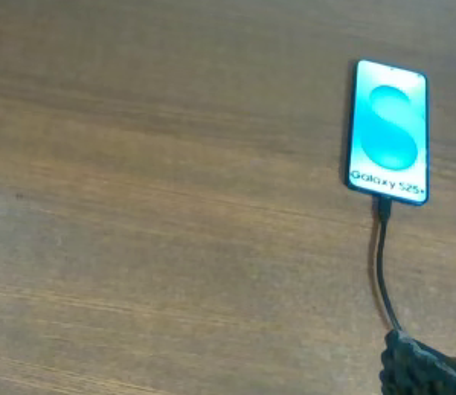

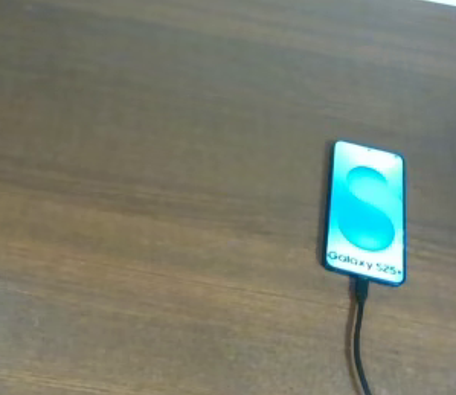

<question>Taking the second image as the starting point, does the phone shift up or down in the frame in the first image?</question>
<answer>Up.</answer>
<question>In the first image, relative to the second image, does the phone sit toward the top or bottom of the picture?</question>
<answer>Top.</answer>
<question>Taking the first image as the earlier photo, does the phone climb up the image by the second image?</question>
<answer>No.</answer>
